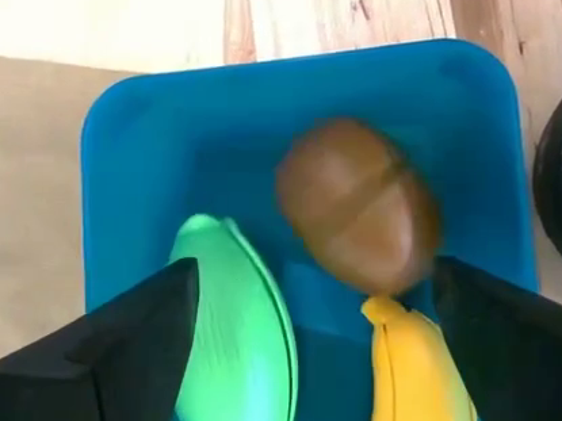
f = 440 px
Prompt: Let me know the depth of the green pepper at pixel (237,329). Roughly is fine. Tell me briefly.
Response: Estimated at 147 millimeters.

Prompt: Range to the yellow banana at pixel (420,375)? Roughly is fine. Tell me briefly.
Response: 150 millimeters.

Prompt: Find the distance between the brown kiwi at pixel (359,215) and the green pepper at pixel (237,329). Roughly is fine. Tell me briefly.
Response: Just about 55 millimeters.

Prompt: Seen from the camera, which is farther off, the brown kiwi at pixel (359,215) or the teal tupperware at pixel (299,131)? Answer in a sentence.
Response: The teal tupperware is the more distant one.

